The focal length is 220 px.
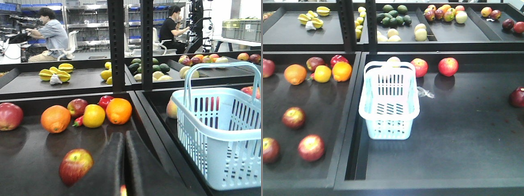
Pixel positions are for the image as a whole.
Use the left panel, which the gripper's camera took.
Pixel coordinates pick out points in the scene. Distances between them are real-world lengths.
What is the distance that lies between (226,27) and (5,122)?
9.027ft

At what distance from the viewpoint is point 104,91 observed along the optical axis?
3.295 feet

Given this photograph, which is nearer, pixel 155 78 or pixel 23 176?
pixel 23 176

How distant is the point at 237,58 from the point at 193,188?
1.51m

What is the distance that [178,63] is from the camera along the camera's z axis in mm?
1525

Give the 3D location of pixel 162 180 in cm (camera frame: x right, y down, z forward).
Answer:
(1.0, 2.6, 7.2)

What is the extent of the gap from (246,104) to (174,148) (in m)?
0.24

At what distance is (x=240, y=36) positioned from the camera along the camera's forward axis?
8.336ft

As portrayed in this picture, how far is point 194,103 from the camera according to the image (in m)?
0.68

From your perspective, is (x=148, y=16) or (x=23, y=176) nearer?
(x=23, y=176)

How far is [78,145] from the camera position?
66.6 centimetres

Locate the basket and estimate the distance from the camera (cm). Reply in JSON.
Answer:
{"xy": [218, 150], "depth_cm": 44.0}

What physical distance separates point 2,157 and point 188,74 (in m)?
0.55

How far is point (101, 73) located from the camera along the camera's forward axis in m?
1.32

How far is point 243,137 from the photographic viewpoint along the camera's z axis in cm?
41.0

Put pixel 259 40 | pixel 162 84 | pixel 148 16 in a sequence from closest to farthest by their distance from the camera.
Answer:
pixel 148 16 < pixel 162 84 < pixel 259 40

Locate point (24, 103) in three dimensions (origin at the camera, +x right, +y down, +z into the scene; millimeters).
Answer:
(-418, 20, 864)

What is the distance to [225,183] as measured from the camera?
471 mm
